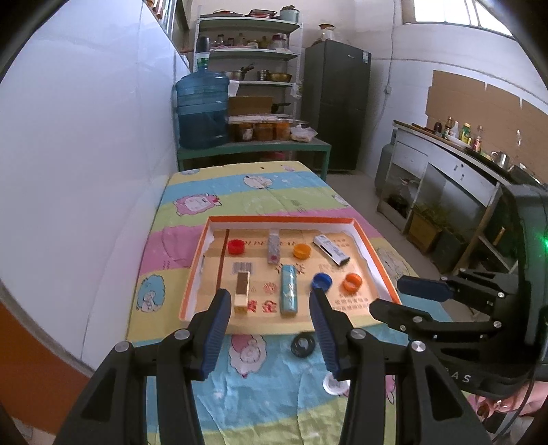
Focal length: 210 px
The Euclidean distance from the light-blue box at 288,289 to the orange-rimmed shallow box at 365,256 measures 17 centimeters.
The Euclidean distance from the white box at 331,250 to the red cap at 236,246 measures 17 centimeters.
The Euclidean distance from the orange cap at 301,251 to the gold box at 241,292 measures 13 centimeters.
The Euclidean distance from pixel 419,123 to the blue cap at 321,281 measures 203 centimeters.
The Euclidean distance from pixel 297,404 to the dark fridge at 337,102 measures 224 centimeters.
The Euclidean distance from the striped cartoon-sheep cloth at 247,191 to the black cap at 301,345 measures 42 centimeters.
